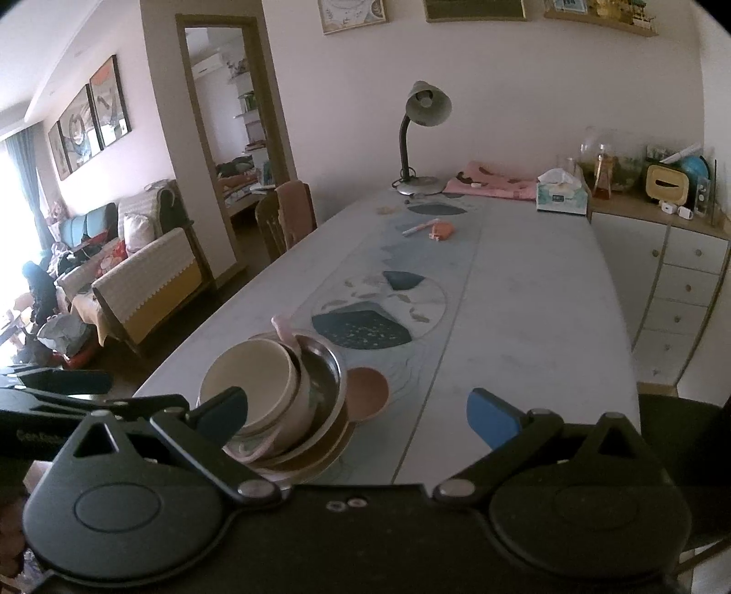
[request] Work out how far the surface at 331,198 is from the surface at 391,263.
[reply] ~0.996m
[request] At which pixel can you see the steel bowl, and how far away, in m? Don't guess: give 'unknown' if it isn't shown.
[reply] 323,365, 0.373m
